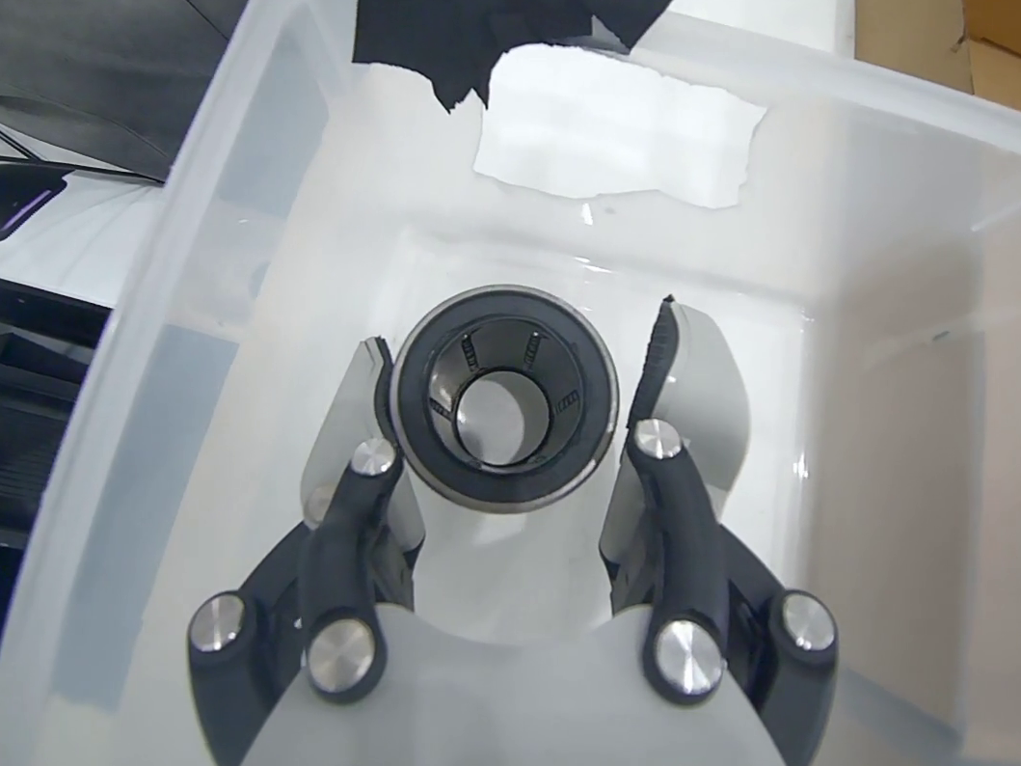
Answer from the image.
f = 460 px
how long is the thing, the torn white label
0.071 meters.

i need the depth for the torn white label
0.121 meters.

